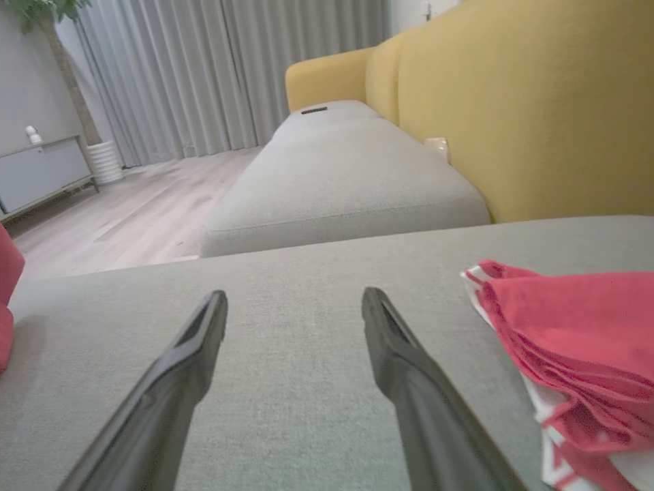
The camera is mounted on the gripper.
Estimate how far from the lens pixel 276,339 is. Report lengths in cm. Looks like 25.2 centimetres.
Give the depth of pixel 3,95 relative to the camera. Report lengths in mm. It's 2293 millimetres away.
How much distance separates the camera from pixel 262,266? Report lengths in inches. Pixel 262,266 sits about 14.9 inches away.
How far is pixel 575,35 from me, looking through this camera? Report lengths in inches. Close to 18.4 inches.
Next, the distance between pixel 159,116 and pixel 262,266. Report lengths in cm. Around 388.0 centimetres.
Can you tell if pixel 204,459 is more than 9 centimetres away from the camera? Yes.
